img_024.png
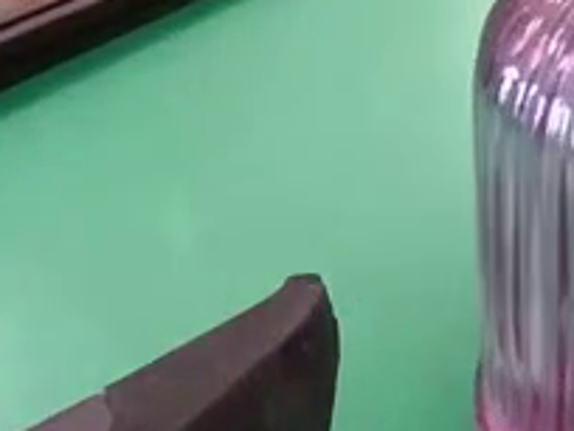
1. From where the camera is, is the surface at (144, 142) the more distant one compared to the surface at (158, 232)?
Yep
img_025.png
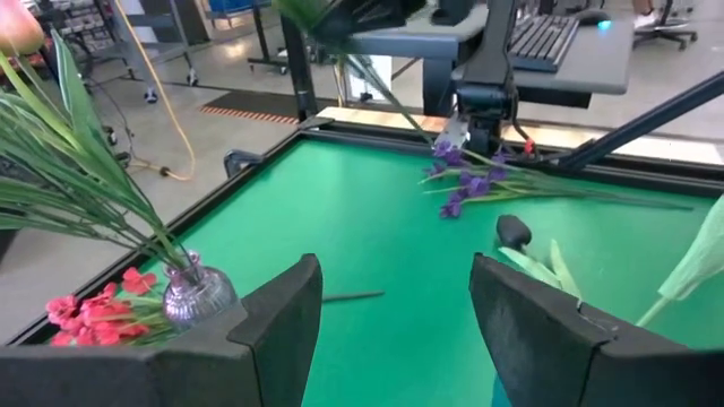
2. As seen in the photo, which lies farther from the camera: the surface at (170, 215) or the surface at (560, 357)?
The surface at (170, 215)
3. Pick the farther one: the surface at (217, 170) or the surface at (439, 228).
The surface at (217, 170)
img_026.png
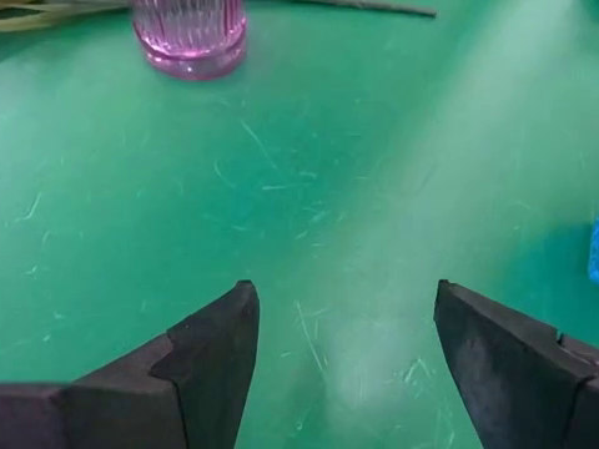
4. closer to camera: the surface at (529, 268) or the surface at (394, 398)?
The surface at (394, 398)
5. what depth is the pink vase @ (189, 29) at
About 0.215 metres
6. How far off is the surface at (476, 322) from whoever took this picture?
About 0.083 metres
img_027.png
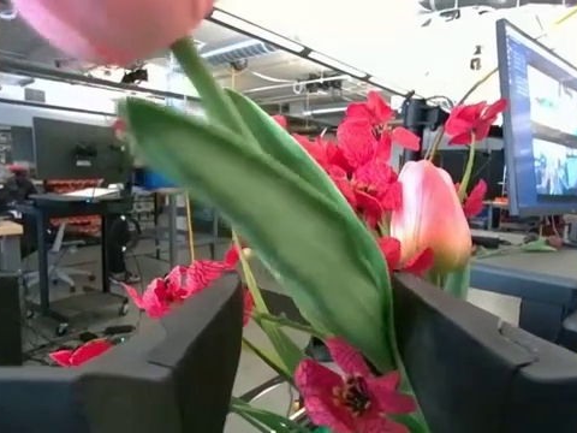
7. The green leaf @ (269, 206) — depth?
About 0.091 metres
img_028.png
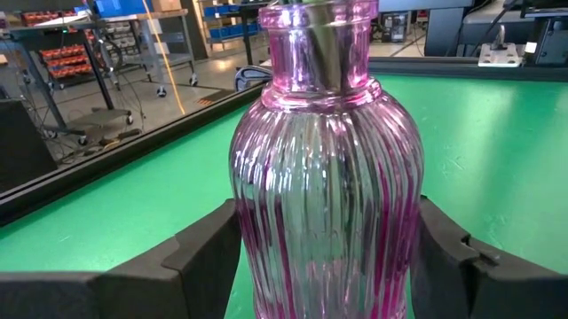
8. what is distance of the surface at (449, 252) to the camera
About 0.068 metres
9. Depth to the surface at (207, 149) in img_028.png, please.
About 0.308 metres
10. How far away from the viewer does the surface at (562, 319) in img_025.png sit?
About 0.066 metres
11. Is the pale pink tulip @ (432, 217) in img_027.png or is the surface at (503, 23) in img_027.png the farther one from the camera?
The surface at (503, 23) in img_027.png
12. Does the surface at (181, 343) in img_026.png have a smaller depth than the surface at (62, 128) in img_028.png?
Yep
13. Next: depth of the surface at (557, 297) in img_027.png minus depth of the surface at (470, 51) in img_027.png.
About -3.302 metres
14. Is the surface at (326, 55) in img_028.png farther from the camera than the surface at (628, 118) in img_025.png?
Nope
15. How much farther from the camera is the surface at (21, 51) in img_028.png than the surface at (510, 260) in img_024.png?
2.125 metres
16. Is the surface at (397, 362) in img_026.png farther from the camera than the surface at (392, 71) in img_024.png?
Nope
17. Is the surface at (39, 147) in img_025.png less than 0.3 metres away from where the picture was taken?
Yep
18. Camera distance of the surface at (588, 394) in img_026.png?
About 0.054 metres
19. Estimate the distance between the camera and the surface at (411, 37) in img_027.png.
About 4.178 metres
